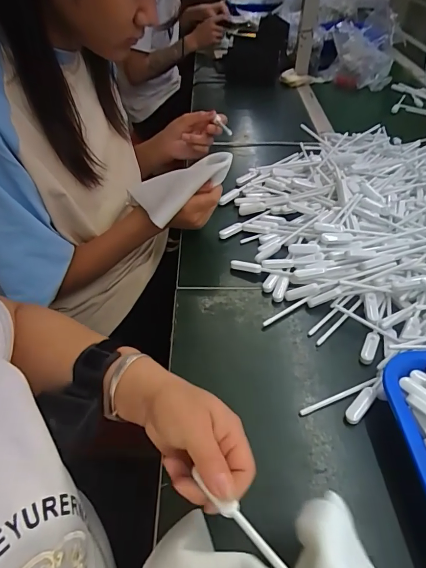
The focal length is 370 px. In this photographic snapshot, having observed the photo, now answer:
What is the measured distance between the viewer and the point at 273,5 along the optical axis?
196.6 cm

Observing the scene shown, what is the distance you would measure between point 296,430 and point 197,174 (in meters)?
0.33

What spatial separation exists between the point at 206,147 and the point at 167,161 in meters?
0.12

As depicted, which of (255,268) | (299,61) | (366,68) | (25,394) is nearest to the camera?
(25,394)

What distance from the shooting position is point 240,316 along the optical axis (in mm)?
480

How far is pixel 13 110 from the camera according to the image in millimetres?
458

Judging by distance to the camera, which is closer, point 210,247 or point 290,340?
point 290,340

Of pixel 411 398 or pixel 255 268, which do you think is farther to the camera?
pixel 255 268

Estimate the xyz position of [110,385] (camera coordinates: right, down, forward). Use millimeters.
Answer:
(-92, 92, 338)

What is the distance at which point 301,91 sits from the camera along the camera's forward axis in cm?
105.2

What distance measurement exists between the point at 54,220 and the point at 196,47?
115.4 cm

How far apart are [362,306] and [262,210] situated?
234 mm

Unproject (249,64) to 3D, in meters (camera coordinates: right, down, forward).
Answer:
(0.113, -0.667, 1.113)

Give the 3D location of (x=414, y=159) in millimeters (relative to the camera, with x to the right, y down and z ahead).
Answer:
(348, -214, 632)

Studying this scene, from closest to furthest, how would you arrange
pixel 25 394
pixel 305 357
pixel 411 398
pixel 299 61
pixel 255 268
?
1. pixel 25 394
2. pixel 411 398
3. pixel 305 357
4. pixel 255 268
5. pixel 299 61

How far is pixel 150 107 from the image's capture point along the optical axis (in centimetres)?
144.6

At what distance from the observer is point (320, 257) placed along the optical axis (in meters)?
0.52

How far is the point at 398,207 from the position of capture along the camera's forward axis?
1.823ft

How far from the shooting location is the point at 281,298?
1.618 feet

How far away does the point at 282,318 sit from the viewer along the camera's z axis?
18.57 inches

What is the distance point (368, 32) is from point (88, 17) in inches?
39.72

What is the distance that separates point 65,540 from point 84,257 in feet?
1.30

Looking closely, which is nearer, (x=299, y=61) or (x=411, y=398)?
(x=411, y=398)
